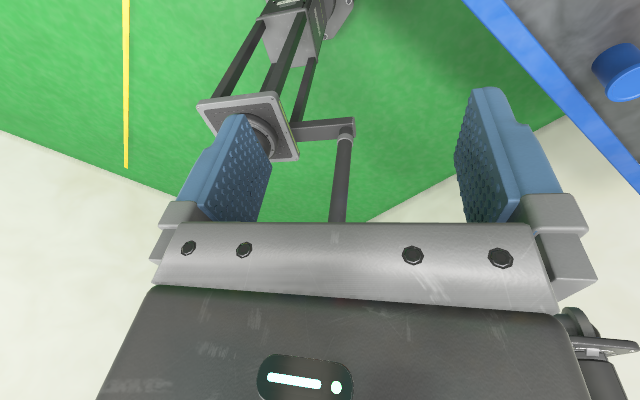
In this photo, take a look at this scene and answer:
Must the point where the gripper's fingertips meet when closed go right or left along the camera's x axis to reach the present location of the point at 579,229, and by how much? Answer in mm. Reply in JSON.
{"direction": "right", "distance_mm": 46}

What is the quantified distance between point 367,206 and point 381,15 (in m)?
1.535

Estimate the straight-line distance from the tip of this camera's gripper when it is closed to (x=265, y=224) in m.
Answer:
0.071

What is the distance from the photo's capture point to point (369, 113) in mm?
1602

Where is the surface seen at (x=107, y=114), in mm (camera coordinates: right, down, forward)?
(-1516, -610, 1889)

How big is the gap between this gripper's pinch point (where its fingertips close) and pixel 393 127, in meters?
1.656

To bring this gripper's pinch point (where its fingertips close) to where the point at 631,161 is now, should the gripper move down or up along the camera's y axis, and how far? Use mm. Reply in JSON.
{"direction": "up", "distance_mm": 56}

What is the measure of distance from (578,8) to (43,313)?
300.4cm

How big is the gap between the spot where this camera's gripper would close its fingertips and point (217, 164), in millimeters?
62

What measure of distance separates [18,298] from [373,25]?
9.389 feet

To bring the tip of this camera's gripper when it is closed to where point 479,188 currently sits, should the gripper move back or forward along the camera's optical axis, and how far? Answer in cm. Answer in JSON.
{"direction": "back", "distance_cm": 3.5}

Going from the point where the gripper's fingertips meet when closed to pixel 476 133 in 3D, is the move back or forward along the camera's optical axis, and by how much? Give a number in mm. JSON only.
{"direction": "back", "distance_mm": 31}

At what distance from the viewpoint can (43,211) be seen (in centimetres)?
212.2

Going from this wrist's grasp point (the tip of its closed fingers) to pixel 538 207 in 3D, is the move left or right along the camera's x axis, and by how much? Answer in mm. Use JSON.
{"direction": "right", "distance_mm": 40}

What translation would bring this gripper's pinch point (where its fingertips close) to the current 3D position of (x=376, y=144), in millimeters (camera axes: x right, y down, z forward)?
(368, -346, 1671)

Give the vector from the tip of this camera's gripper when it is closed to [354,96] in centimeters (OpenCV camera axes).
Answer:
(18.3, -56.4, 139.4)

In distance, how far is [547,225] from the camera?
0.208 ft

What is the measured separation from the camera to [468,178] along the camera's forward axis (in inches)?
4.13

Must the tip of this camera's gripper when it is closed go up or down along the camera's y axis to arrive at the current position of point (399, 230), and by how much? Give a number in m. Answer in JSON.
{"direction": "down", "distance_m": 0.038}

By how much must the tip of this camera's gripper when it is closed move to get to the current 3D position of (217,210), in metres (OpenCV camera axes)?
(-0.054, 0.035, -0.025)
